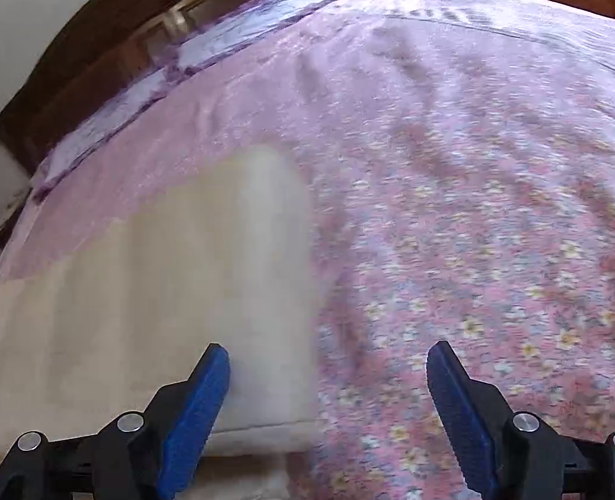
What is the depth value of the bedspread near (536,228)? No need to be exact.
Answer: The bedspread near (536,228) sits about 17 cm away.
Looking at this photo, what's the depth of pixel (560,182)? No need to be exact.
Answer: Pixel (560,182) sits about 18 cm away.
Which is further off, pixel (91,146) or pixel (609,389)?
Answer: Pixel (91,146) is further.
Give the depth of pixel (14,168) relative to the camera. No need to be exact.
Answer: About 158 cm from the camera.
Is pixel (506,256) or pixel (407,474) the nearer one?
Answer: That would be pixel (407,474).
Please compute the straight-line distance between the bedspread near (536,228) and pixel (14,168). No need to be exact.
Answer: About 234 cm.
So how far away from us is pixel (431,461) in this picture? No need to be exact.
Answer: About 12 cm.
